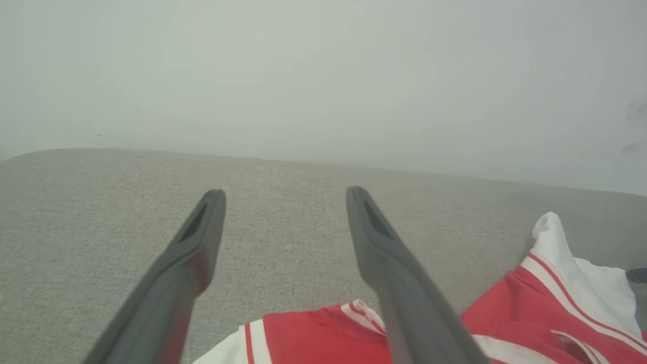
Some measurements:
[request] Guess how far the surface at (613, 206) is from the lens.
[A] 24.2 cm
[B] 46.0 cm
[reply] B
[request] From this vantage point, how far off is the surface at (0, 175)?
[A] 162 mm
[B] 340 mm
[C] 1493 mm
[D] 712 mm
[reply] B
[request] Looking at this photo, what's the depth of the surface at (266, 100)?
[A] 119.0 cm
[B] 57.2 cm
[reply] B
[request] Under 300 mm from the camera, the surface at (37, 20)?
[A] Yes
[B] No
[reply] B
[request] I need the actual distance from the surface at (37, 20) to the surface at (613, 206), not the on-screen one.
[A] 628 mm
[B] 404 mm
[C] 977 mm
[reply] C
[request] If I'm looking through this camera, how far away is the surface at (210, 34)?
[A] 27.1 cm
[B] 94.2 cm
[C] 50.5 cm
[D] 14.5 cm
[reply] C
